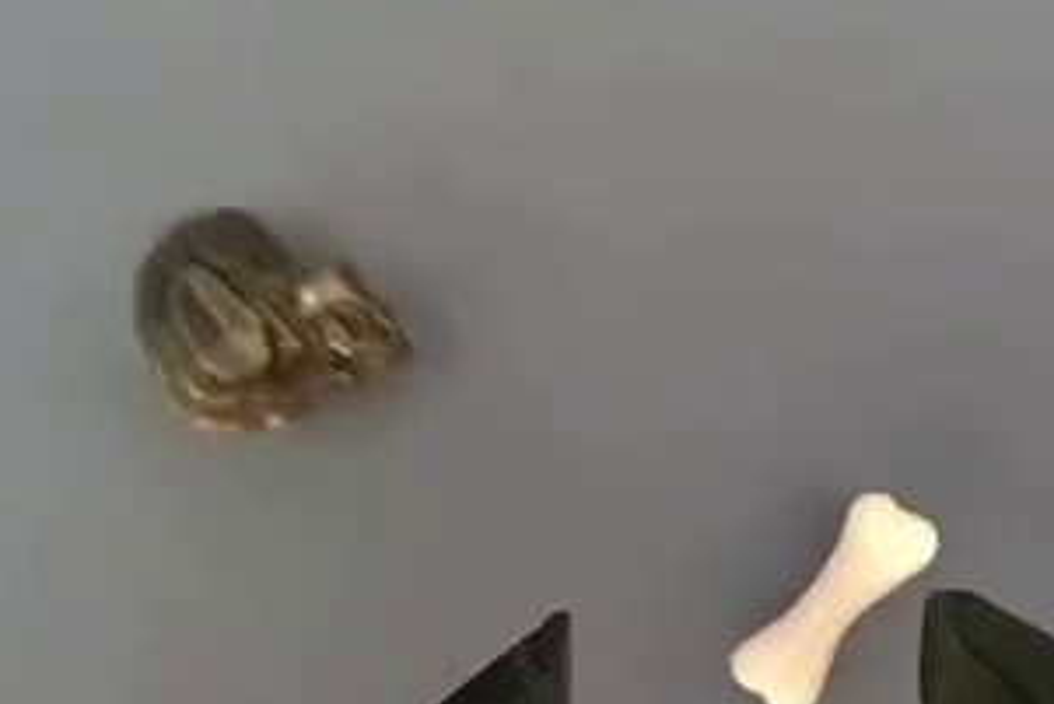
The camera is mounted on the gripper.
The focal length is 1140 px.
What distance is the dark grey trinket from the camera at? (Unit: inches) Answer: 4.0
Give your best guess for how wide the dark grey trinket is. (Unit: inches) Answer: 0.8
